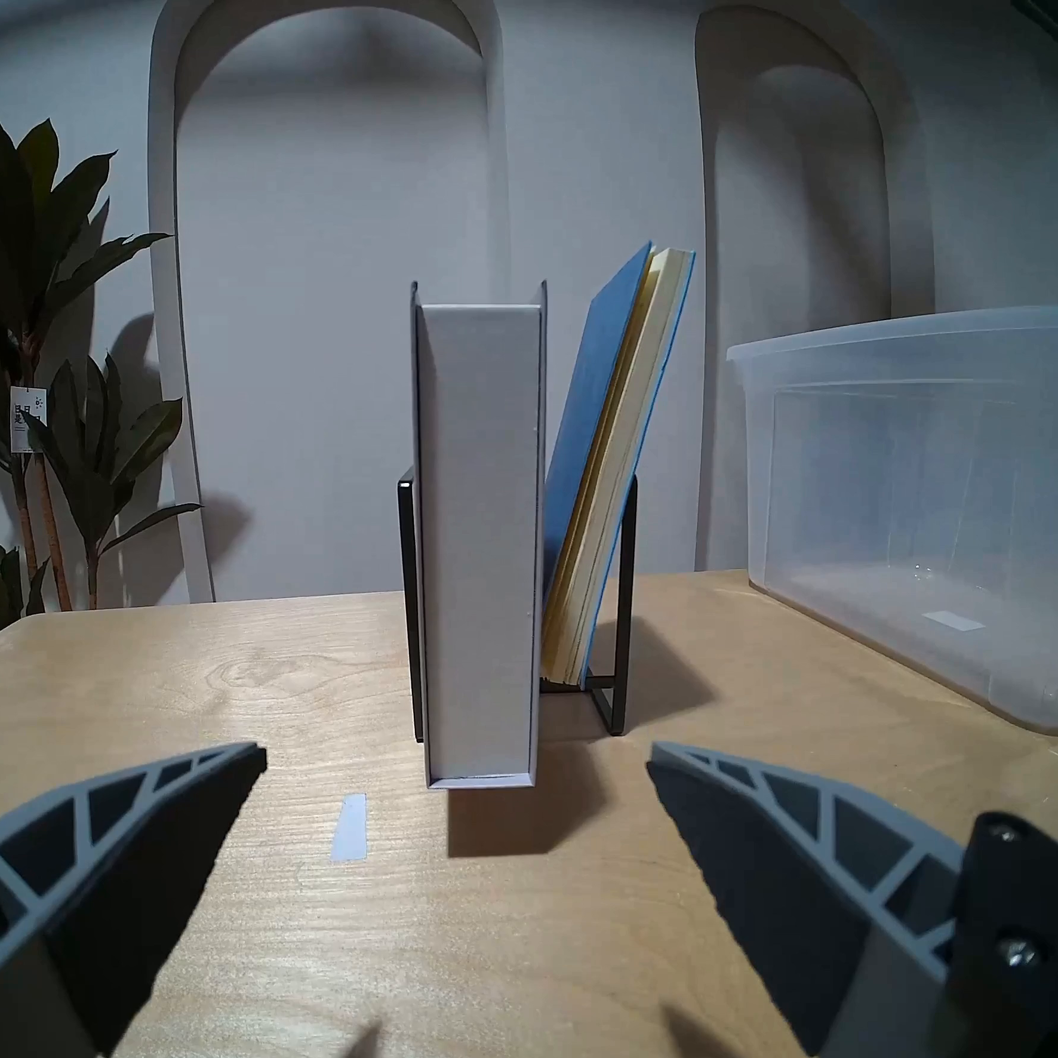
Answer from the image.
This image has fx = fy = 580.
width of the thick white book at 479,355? 4.2 centimeters.
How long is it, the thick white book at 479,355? 16.4 centimeters.
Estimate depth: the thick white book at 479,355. 17.4 centimeters.
